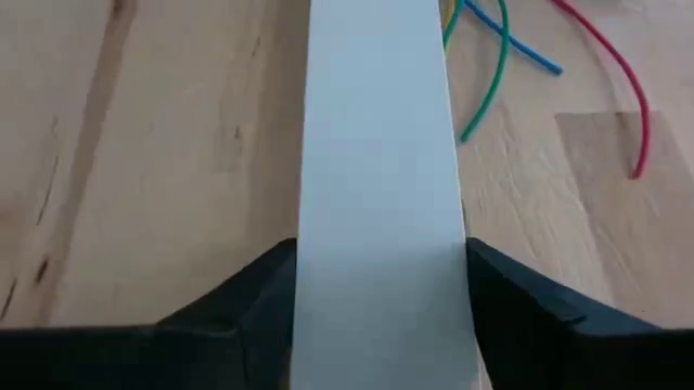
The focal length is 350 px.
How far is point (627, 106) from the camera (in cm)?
15.3
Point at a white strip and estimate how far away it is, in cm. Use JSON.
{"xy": [384, 337], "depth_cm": 9.2}
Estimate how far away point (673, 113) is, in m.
0.152
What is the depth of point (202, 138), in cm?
14.0
